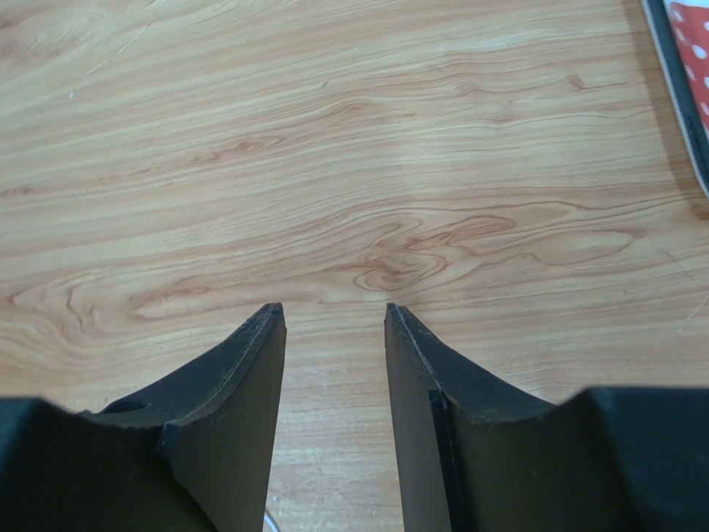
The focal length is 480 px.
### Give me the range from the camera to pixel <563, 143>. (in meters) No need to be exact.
approximately 0.23 m

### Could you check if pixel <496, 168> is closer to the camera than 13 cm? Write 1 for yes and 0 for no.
0

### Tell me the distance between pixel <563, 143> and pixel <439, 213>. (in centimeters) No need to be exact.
approximately 7 cm

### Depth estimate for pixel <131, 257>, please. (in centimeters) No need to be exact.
approximately 26 cm

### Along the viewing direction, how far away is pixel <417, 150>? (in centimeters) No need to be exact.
approximately 25 cm

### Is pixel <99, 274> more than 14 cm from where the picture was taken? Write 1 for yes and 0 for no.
1

